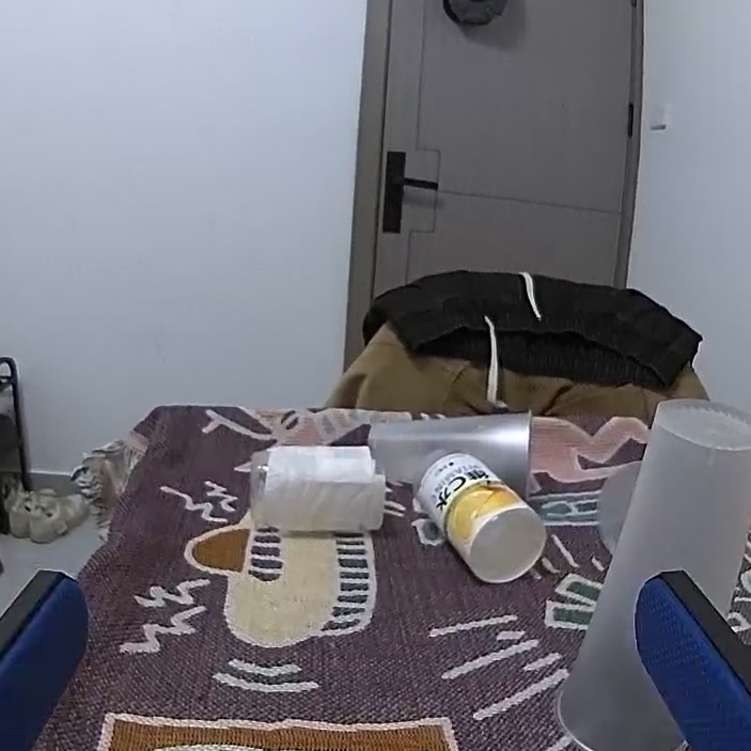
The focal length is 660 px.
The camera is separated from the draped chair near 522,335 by 93.6 cm.
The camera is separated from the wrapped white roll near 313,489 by 50.1 cm.
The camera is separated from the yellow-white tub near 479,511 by 46.0 cm.
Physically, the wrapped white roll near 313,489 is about 10.3 cm in length.
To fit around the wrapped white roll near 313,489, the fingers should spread 7.0 cm.
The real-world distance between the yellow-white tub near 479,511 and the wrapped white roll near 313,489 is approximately 12.8 cm.
